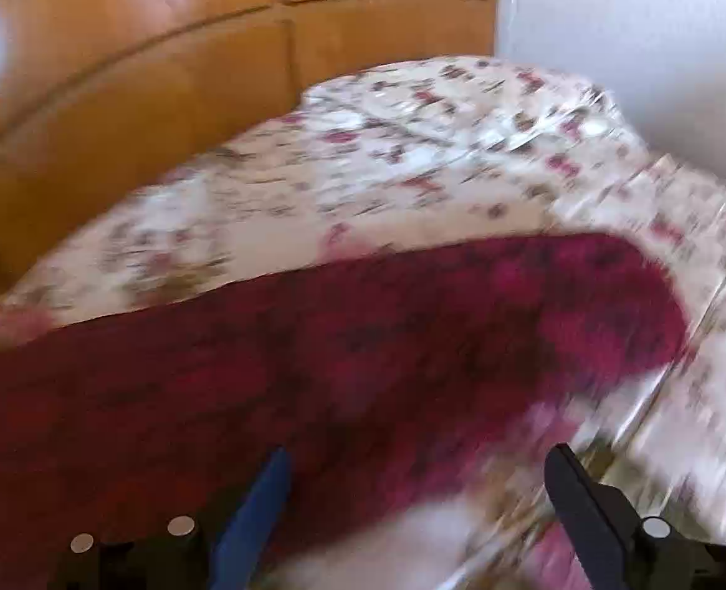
The distance between the lens and the spot at pixel <348, 499> is twelve centimetres.
Measured from the camera, the closer of the sleeve at pixel <353, 357> and the spot at pixel <529, 491> is the spot at pixel <529, 491>.
Comparing the spot at pixel <377, 156> and the spot at pixel <463, 444>, the more distant object is the spot at pixel <377, 156>.
